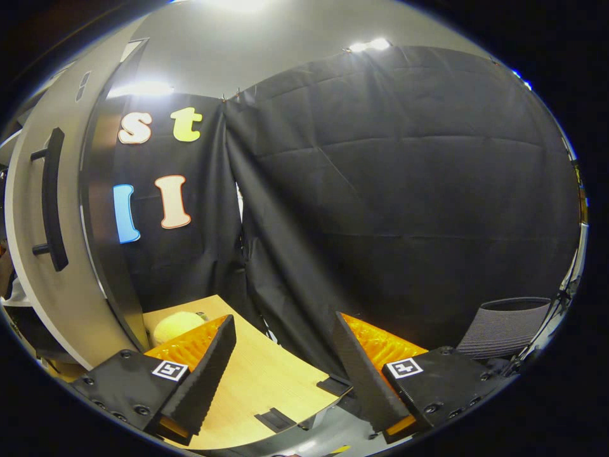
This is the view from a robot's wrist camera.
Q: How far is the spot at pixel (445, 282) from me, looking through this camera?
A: Measured from the camera, the spot at pixel (445, 282) is 490 mm away.
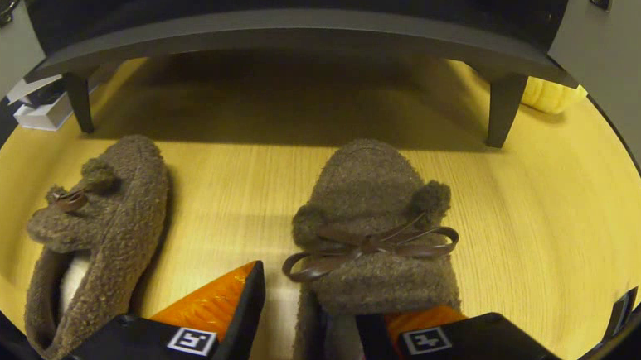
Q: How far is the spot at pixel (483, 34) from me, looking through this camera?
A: Measured from the camera, the spot at pixel (483, 34) is 142 mm away.
